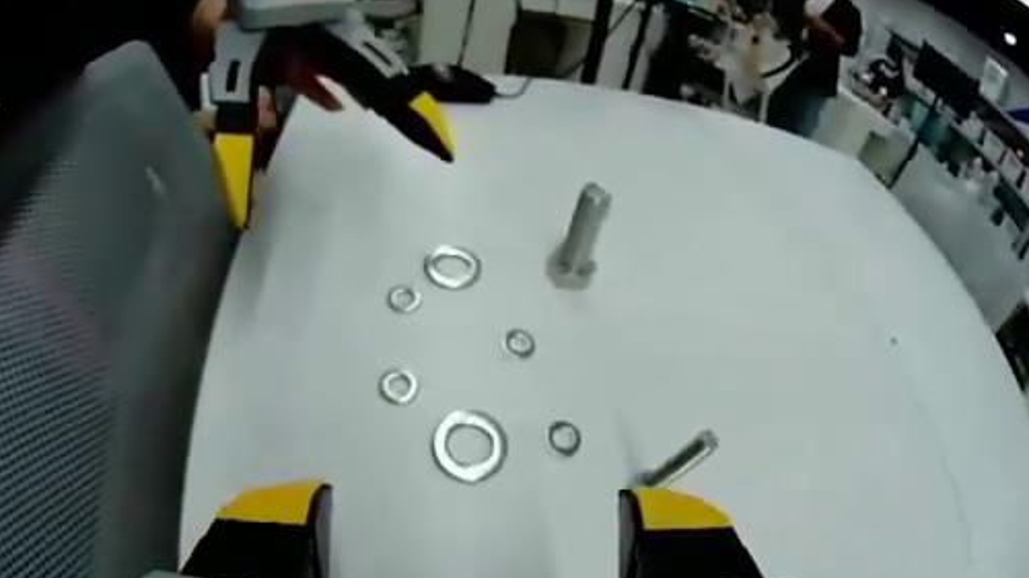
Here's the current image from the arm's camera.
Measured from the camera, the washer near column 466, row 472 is 7 inches away.
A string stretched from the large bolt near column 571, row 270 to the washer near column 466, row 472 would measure 6 inches.
